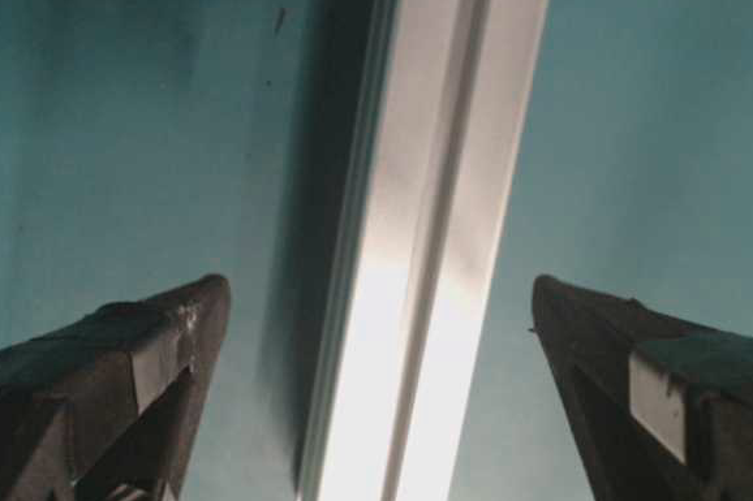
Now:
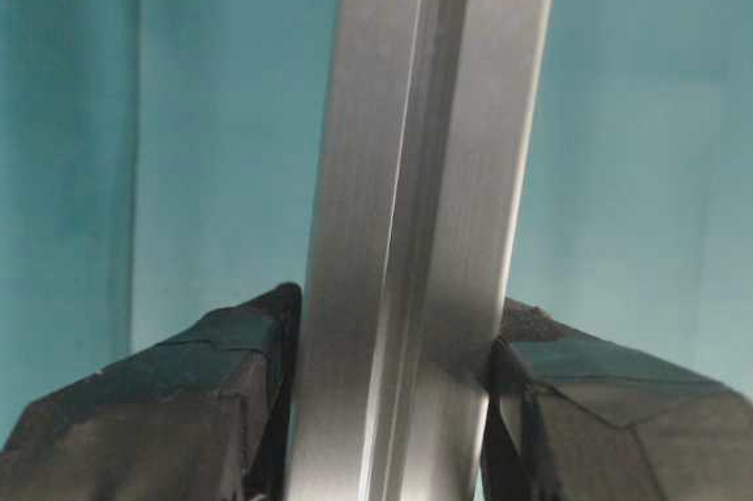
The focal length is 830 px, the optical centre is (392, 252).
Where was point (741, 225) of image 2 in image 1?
out of view
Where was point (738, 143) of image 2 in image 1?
out of view
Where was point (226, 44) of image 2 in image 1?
out of view
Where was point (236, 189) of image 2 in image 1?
out of view
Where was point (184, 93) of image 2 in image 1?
out of view
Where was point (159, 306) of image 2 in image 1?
out of view
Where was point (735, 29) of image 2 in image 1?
out of view
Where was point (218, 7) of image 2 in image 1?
out of view
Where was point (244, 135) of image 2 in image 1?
out of view
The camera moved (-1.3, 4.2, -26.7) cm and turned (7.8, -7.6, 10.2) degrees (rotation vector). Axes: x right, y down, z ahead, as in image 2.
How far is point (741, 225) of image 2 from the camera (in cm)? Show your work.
Match in image 1: out of view, so can't triangulate
Depth ≈ 48.2 cm
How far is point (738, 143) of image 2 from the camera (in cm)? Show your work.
Match in image 1: out of view, so can't triangulate
Depth ≈ 47.8 cm
